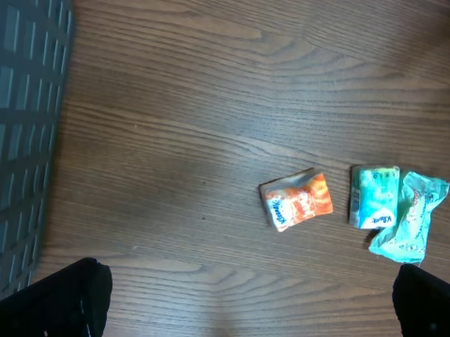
In which lateral direction, left or right, does the small orange packet sit relative to the gripper? Reply in plain English.
Right, I think.
What's the depth of the small orange packet in this frame? Round it. Reply in plain English.
Depth: 34 centimeters.
To line the hand up with the grey plastic basket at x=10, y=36, how far left or right, and how far up or down? Round it. Reply in plain English.
Move the gripper 15 centimeters left and 6 centimeters up.
Along the approach axis only, how far from the fingertips to the grey plastic basket? Round it. Reply in plain English.
13 centimeters along the approach axis.
